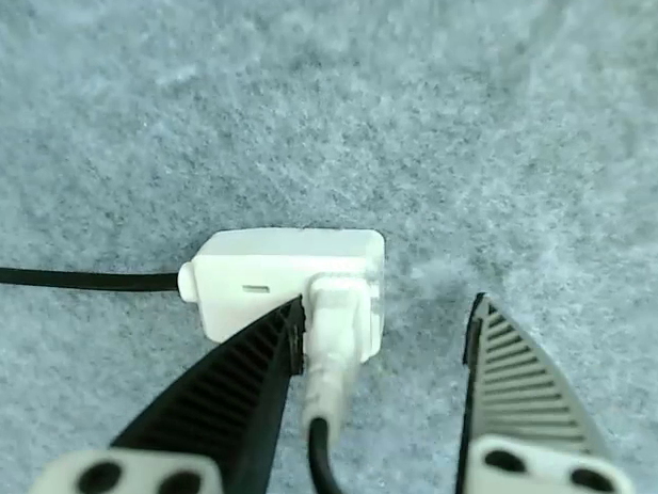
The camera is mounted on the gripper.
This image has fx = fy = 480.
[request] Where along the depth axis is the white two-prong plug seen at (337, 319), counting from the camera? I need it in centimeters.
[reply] 11.6 cm.
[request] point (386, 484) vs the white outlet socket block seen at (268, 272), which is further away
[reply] Point (386, 484).
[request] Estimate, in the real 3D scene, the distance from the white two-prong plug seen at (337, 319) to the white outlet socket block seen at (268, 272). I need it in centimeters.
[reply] 2.3 cm.
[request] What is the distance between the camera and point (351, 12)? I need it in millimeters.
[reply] 95 mm.
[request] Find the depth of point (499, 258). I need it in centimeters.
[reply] 11.5 cm.
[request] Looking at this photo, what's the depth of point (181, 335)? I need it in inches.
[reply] 5.9 in.
